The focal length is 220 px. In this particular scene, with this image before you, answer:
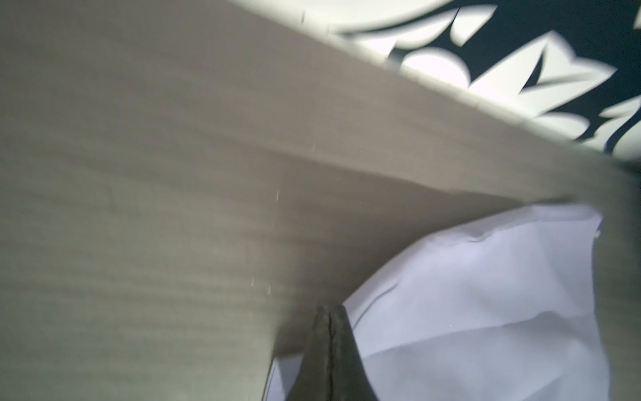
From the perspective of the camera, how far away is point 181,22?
7.83 inches

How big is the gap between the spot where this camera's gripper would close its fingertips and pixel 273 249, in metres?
0.104

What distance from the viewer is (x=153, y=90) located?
0.602 feet

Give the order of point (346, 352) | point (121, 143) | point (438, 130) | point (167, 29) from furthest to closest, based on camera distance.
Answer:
point (438, 130), point (167, 29), point (121, 143), point (346, 352)

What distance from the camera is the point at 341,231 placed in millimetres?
209

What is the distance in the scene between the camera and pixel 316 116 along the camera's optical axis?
221mm

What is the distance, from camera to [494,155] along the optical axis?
0.282 metres

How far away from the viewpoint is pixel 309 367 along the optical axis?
0.063 meters

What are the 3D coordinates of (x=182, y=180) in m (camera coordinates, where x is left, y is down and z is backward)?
(0.115, -0.009, -0.178)

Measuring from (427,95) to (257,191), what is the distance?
0.222 meters

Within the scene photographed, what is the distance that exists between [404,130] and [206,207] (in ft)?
0.688

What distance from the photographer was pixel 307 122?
21.7 centimetres

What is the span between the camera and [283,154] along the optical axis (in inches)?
8.08

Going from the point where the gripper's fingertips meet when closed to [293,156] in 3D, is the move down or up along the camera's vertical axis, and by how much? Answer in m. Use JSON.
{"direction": "up", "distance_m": 0.082}

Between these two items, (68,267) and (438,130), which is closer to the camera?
(68,267)

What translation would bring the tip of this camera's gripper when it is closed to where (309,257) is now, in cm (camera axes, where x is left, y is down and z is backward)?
(1.5, 0.2, -10.1)

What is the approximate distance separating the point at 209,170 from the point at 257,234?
0.064 meters

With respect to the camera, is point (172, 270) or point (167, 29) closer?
point (172, 270)

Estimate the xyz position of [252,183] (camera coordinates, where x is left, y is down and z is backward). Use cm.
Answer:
(6.4, -0.7, -19.3)

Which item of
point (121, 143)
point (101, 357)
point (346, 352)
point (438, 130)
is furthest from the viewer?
point (438, 130)

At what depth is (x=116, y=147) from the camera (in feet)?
0.556

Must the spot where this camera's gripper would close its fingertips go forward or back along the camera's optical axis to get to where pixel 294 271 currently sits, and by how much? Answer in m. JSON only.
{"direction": "forward", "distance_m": 0.096}

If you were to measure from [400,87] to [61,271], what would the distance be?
12.87 inches

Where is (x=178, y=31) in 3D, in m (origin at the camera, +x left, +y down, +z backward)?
(0.130, -0.132, -0.197)

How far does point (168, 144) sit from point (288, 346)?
0.180 meters

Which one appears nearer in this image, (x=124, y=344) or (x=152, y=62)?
(x=124, y=344)

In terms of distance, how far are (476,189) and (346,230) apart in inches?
6.72
